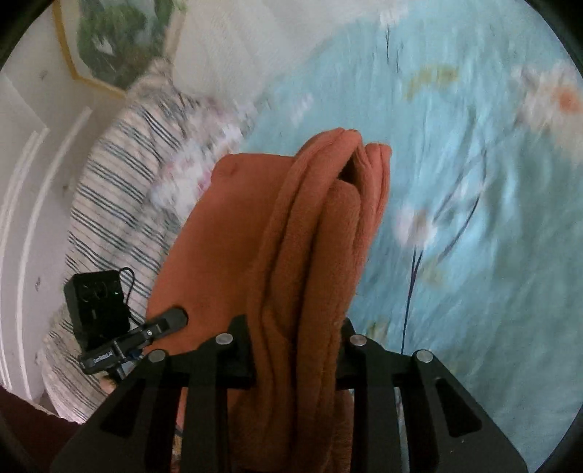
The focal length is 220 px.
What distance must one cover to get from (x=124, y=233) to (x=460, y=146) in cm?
76.7

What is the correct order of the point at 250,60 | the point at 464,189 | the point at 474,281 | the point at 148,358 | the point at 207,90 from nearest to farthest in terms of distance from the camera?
1. the point at 148,358
2. the point at 474,281
3. the point at 464,189
4. the point at 250,60
5. the point at 207,90

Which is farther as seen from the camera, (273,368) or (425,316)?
(425,316)

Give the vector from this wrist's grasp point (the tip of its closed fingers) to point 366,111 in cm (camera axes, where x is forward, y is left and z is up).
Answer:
(7.9, -8.4, 17.9)

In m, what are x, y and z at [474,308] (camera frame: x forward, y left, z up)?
(0.082, -0.094, -0.035)

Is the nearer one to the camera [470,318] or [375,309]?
[470,318]

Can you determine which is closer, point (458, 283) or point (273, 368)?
point (273, 368)

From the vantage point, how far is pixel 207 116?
0.658 m

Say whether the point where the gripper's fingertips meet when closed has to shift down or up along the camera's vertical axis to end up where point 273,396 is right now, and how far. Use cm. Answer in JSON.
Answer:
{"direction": "down", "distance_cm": 2.1}

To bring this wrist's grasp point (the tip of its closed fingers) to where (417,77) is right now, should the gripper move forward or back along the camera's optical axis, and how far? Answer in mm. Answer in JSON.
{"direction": "forward", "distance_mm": 27}

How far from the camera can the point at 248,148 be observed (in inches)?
19.61

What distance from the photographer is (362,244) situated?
85 mm

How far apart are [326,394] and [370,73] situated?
31.6 centimetres

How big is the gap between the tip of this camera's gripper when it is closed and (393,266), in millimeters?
69

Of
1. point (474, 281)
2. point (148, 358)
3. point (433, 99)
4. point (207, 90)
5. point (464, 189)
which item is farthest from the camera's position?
point (207, 90)

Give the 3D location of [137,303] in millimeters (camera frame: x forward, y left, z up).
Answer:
(511, 431, -179)

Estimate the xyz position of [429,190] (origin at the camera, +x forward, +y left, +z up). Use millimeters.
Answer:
(133, -98, 35)

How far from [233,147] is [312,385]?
0.627m

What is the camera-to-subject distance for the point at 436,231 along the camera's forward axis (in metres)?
0.119

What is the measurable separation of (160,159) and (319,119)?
611mm

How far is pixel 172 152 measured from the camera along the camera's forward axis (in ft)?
2.166

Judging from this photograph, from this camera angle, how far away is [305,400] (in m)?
0.065

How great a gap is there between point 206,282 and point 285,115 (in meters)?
0.347

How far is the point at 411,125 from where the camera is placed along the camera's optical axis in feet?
0.521

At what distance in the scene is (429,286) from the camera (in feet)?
0.361

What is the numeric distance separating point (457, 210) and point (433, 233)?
0.90 inches

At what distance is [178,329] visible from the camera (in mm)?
157
